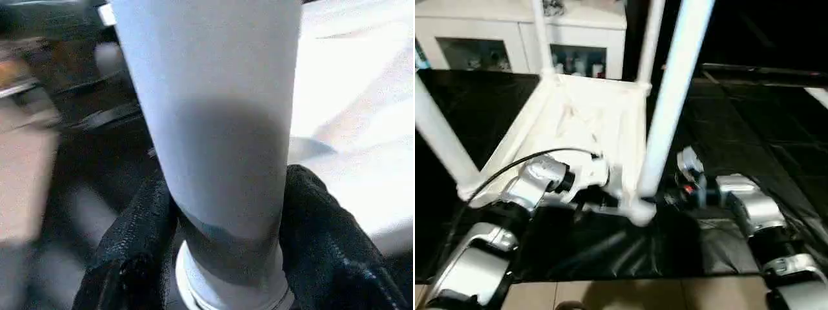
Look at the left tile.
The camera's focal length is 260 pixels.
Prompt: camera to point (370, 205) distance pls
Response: 17.3 cm

